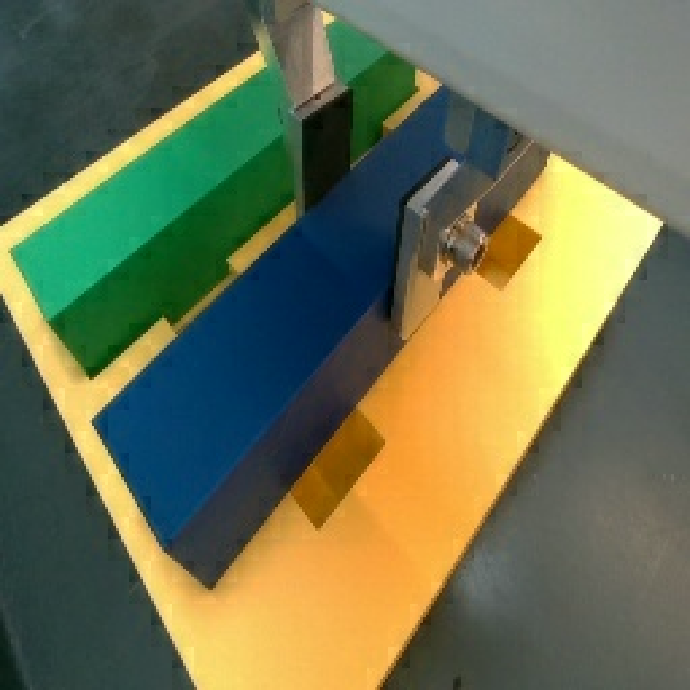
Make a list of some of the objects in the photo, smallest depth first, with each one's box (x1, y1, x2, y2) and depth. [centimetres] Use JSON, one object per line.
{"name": "yellow board", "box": [0, 59, 660, 690], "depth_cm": 12.4}
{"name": "green rectangular block", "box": [13, 22, 415, 375], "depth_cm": 15.7}

